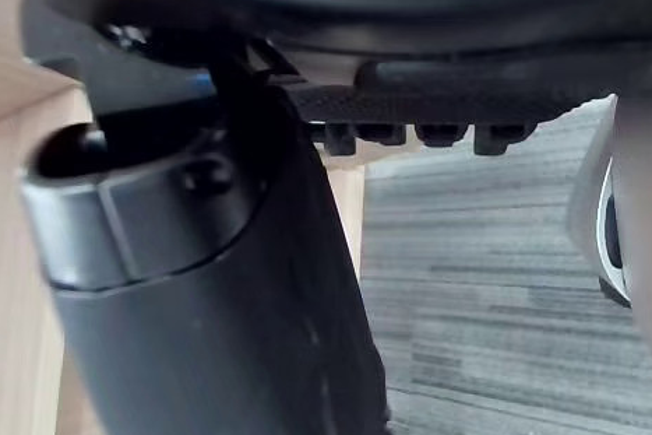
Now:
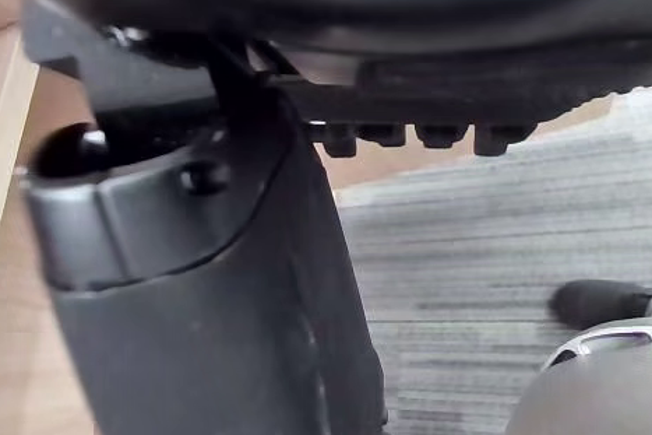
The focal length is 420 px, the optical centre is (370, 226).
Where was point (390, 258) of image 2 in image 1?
[407, 225]
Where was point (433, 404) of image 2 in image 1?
[439, 352]
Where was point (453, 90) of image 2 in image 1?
on the gripper
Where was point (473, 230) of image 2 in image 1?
[479, 200]
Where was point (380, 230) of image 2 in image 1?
[400, 200]
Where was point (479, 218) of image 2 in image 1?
[484, 190]
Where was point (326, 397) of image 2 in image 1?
on the gripper
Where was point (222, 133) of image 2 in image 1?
on the gripper
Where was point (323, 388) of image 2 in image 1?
on the gripper
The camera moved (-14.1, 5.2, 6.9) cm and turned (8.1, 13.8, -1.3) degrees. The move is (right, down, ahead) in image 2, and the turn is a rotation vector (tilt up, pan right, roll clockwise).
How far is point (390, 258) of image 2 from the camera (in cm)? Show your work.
Match in image 1: (407, 225)
Lens distortion: small
Corrected for the turn = (407, 225) rotated by (-8.1, -13.8, 1.3) degrees = (304, 285)
Shift in x = 304 − 390 = -86 px
Pixels from centre = 304 − 370 = -66 px
Depth = (focal length × move right − pixels from centre × move ahead) / shift = (420 × (-14.1) − (-66) × 6.9) / (-86) = (-5922 − (-455.4)) / (-86) = -5466.6 / (-86) = 63.6 cm
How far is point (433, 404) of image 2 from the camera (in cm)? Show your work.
Match in image 1: (439, 352)
Lens distortion: small
Corrected for the turn = (439, 352) rotated by (-8.1, -13.8, 1.3) degrees = (334, 419)
Shift in x = 334 − 433 = -99 px
Pixels from centre = 334 − 370 = -36 px
Depth = (focal length × move right − pixels from centre × move ahead) / shift = (420 × (-14.1) − (-36) × 6.9) / (-99) = (-5922 − (-248.4)) / (-99) = -5673.6 / (-99) = 57.3 cm
